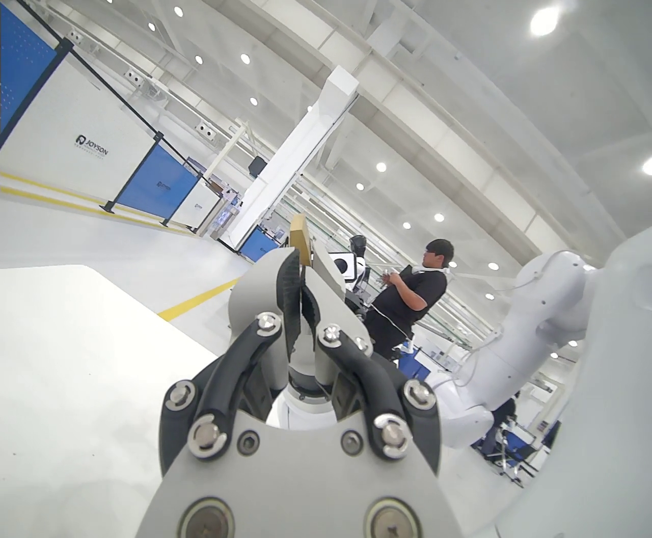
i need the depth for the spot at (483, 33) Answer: About 516.0 centimetres.
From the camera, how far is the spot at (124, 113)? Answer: About 223.5 centimetres.
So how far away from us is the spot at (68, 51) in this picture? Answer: About 145.7 centimetres.
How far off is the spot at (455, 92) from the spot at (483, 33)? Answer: About 141.0 centimetres.
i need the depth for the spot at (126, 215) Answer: About 308.5 centimetres.
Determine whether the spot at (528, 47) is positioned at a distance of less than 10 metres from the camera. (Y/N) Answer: Y.
